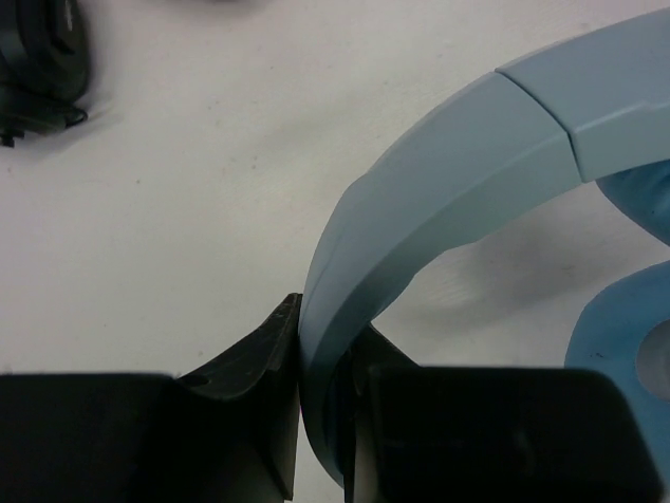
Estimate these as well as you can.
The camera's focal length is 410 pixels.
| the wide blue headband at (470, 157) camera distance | 6.8 cm |
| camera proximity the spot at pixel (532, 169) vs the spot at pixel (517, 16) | the spot at pixel (532, 169) |
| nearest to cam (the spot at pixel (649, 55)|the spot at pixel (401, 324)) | the spot at pixel (649, 55) |
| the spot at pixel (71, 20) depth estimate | 30.0 cm |
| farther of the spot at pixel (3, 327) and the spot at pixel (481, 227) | the spot at pixel (3, 327) |
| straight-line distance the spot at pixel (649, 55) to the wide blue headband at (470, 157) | 3.1 cm |
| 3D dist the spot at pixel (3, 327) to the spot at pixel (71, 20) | 27.5 cm |
